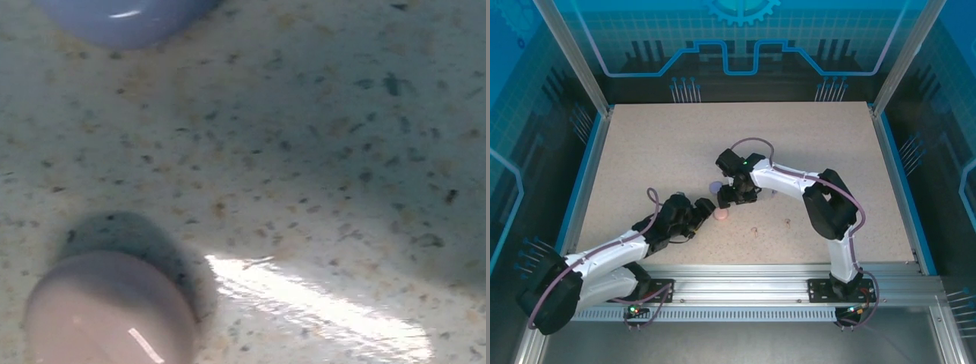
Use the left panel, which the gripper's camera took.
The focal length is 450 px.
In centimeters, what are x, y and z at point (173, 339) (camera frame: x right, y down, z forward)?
(-1.8, 4.1, 11.6)

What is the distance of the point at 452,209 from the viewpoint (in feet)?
0.346

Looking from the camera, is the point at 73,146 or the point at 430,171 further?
the point at 73,146

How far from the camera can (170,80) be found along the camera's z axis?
11.5 centimetres

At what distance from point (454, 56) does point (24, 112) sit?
10.9 cm

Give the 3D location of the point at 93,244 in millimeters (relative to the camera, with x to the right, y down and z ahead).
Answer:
(-44, 18, 132)

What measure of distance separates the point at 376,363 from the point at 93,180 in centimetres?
9.3

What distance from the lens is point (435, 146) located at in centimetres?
10.3

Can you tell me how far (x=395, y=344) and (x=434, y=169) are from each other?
48mm

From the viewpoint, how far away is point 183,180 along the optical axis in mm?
120

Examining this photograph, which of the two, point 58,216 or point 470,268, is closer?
point 470,268

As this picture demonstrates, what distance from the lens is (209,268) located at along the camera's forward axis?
4.92 inches

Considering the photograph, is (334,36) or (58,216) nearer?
(334,36)

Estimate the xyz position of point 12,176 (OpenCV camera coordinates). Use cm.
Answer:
(-6.7, -0.2, 13.3)

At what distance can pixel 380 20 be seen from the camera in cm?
10.0

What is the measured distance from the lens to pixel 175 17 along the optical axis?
0.310 feet

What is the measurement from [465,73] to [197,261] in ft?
0.265

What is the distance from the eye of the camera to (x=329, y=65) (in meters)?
0.105

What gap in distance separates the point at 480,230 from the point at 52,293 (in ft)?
0.357

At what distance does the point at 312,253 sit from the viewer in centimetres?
11.7

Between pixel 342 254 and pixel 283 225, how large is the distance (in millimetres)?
17
